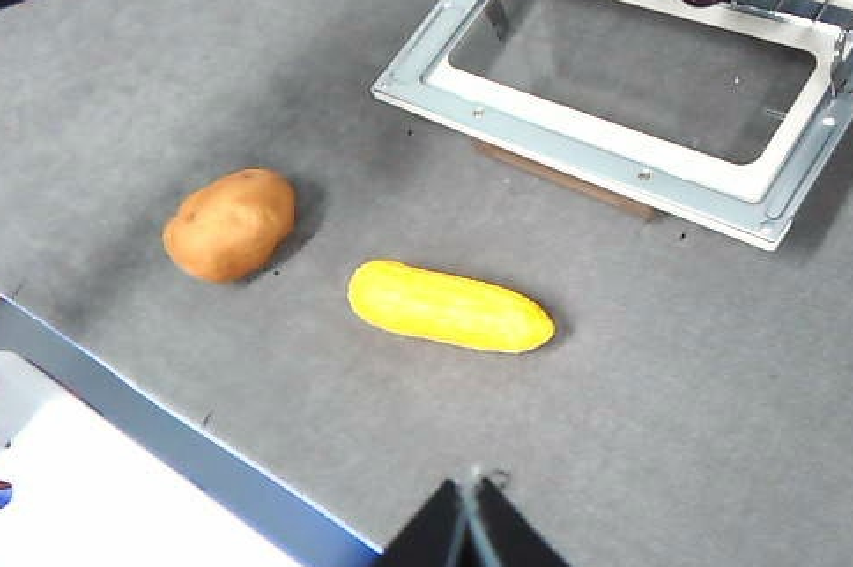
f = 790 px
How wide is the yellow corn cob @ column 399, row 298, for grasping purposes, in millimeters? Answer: About 41 millimeters across.
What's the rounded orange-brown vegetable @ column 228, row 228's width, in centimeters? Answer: It measures about 6.5 centimeters.
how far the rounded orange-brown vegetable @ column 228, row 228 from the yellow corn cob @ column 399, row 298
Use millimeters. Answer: About 135 millimeters apart.
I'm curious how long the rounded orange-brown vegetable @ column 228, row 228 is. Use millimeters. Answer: Estimated 93 millimeters.
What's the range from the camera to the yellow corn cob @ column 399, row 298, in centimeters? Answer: 48.2 centimeters, roughly.
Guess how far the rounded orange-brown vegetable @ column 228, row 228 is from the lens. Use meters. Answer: Approximately 0.528 meters.
